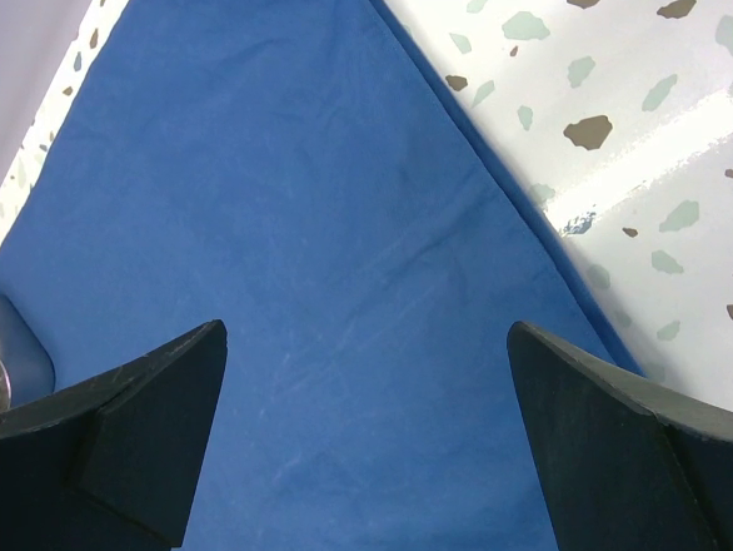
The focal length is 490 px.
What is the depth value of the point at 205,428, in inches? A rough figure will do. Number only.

5

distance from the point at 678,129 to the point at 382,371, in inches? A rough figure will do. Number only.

7

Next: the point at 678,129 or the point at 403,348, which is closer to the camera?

point at 678,129

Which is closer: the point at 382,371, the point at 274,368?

point at 382,371

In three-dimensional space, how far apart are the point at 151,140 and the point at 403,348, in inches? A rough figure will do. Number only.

10

